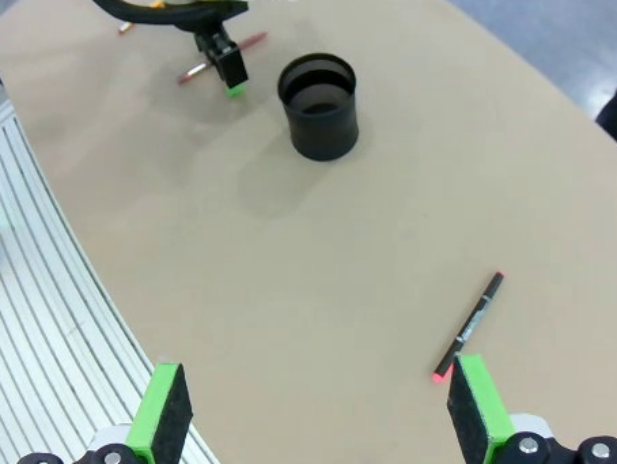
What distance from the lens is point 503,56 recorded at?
600 millimetres

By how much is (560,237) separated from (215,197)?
0.40 m

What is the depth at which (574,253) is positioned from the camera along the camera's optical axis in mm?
501

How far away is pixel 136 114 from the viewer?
24.96 inches

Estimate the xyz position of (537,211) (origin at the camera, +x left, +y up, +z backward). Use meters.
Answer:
(-0.261, 0.023, -0.523)

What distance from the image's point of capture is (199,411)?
49.4 centimetres

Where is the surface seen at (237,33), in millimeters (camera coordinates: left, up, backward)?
(102, 283, -663)

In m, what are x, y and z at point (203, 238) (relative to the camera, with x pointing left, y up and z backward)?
(0.121, -0.008, -0.560)

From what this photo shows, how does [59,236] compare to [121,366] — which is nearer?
[121,366]

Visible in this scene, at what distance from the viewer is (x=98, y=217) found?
58.7 cm

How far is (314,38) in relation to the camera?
642 millimetres

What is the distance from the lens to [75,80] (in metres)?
0.67

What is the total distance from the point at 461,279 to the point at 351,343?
13.5cm

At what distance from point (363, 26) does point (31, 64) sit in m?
0.54

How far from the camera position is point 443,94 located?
0.59 meters

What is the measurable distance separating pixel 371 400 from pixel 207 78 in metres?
0.46

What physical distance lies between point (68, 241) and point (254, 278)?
0.38m

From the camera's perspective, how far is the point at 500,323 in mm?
488

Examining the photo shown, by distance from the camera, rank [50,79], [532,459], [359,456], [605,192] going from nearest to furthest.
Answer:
[532,459] < [359,456] < [605,192] < [50,79]

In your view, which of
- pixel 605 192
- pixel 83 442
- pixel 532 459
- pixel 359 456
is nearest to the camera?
pixel 532 459

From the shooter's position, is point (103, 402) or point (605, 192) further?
point (103, 402)

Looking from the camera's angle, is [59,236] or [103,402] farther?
[59,236]

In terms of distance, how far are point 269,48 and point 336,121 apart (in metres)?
0.21
